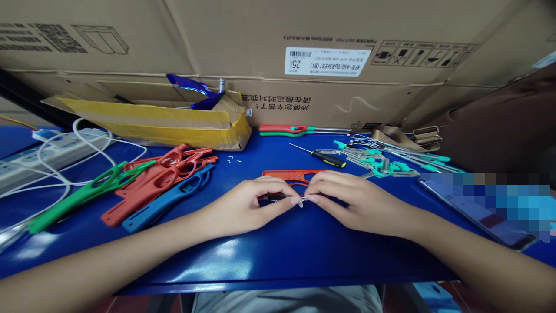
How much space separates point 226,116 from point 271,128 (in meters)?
0.157

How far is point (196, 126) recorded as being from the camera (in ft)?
0.828

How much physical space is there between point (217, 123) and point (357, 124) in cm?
37.2

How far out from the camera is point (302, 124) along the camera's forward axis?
39.3 cm

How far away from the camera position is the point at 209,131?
262mm

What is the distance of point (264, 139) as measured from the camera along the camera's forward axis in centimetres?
38.1

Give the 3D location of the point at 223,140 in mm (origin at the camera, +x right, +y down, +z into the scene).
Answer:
(-122, -43, 288)

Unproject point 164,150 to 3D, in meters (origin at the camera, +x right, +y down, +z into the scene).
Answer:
(-0.292, -0.021, 0.346)

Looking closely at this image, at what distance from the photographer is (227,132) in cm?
26.6

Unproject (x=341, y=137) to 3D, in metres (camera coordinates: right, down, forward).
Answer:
(0.177, -0.074, 0.419)

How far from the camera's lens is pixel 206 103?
0.235 metres

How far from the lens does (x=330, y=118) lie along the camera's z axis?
0.380 m

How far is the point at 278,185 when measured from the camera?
19.1 cm

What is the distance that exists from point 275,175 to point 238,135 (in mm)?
136

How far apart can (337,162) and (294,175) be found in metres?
0.104

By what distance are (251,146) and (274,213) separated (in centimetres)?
23.5

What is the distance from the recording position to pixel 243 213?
0.510 ft

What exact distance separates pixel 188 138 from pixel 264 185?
22.2 cm
